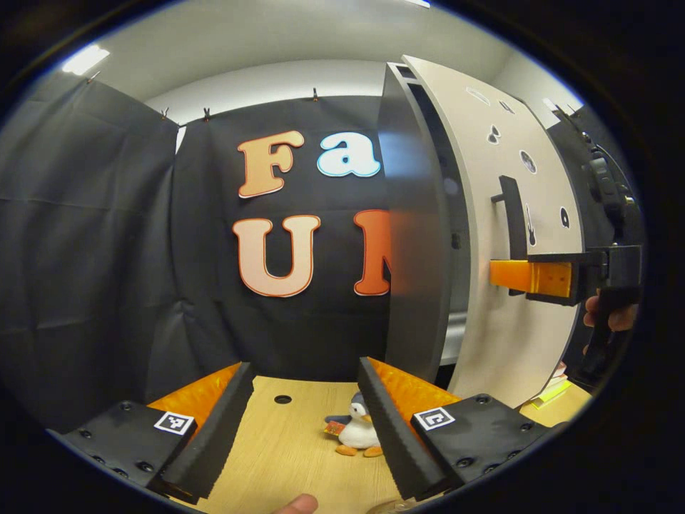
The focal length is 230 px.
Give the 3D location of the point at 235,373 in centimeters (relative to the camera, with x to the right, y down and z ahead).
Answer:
(-6.5, 8.7, 11.8)

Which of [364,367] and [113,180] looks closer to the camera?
[364,367]

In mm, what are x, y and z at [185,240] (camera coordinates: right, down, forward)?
(-653, -81, 794)

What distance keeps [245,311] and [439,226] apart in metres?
0.790

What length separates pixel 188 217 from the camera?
80.5cm

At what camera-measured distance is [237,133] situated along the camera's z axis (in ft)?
2.791

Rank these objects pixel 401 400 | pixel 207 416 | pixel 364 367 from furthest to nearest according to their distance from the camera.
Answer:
pixel 364 367 > pixel 401 400 > pixel 207 416

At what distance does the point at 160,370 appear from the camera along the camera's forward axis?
561 mm

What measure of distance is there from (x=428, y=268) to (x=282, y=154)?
31.78 inches

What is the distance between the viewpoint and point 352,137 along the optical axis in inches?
34.27

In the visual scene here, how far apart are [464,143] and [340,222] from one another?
22.96 inches

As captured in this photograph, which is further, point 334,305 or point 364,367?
point 334,305

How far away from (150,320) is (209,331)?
0.863ft

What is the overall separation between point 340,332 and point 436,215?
640mm

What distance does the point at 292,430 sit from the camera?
1.484ft

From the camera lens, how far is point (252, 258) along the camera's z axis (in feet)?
2.692

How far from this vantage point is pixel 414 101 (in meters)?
0.312

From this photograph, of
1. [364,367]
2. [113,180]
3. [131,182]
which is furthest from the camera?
[131,182]

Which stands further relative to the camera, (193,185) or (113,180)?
(193,185)

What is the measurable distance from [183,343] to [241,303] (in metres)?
0.327

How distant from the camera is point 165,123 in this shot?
0.714 meters

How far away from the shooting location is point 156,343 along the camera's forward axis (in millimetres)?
589

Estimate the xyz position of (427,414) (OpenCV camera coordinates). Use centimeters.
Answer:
(4.1, 7.4, 7.0)
